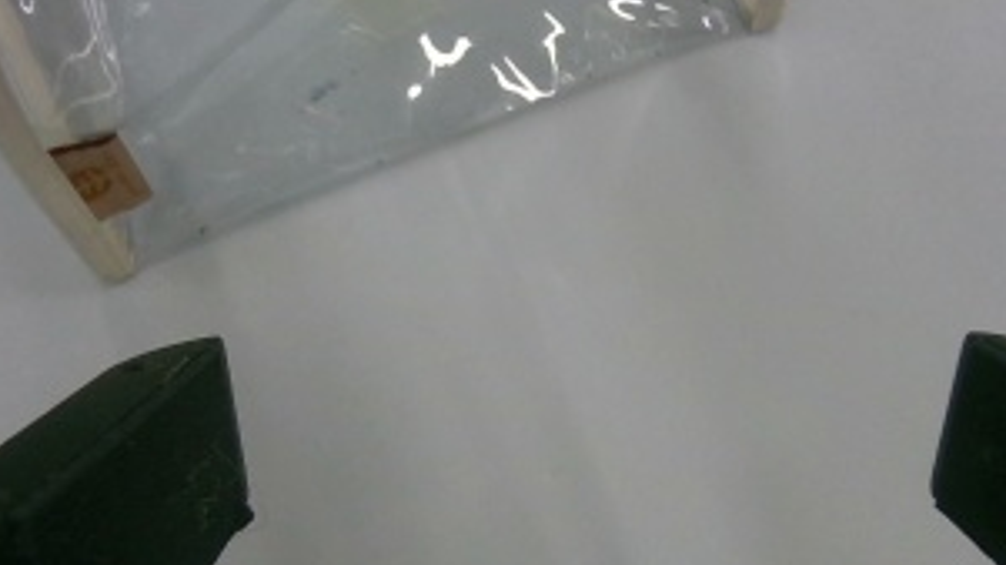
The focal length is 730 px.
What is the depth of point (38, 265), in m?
0.24
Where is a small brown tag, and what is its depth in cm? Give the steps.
Location: (98, 165)
Endpoints: (78, 189), (128, 156)
Size in the image = √((128 − 78)² + (189 − 156)²) = 60 px
Physical size ≈ 1.7 cm
Depth = focal length × physical size / size in the image = 730 × 1.7 / 60 = 20.7 cm
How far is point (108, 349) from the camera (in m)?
0.24
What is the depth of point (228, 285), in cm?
24.5
